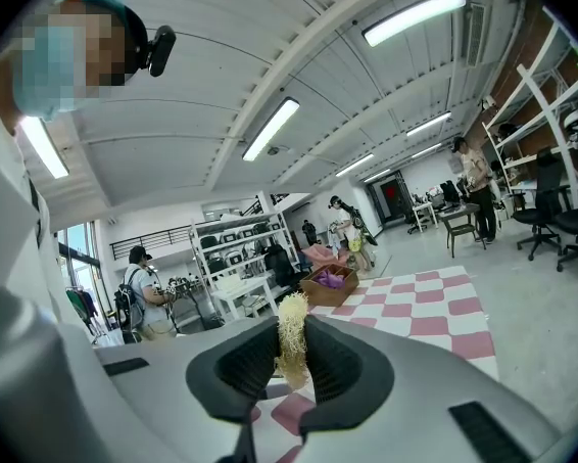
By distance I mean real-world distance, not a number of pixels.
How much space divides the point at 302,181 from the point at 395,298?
490.8 centimetres

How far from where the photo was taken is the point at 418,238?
3.325m

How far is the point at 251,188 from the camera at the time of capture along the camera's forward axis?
402.2 centimetres

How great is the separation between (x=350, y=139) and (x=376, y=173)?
7.013ft

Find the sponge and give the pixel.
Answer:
[292,350]

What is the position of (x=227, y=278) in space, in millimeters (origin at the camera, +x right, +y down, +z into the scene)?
(-946, 709, 2203)

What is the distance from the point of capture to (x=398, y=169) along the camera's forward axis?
15.110ft

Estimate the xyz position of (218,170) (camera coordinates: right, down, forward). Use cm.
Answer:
(-128.6, -111.9, 258.6)

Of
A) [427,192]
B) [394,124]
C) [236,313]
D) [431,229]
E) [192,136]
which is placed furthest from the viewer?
[427,192]

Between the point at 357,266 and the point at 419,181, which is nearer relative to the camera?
the point at 357,266

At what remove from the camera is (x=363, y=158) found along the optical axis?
12.175 feet

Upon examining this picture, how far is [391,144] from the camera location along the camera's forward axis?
3724mm

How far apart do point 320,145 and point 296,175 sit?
1.319 metres

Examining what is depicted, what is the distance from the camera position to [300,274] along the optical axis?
289.1 centimetres

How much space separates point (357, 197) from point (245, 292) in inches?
176.18

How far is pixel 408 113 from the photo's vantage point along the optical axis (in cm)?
256.4

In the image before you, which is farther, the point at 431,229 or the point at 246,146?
the point at 431,229

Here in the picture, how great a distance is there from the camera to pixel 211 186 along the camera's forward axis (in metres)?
3.045
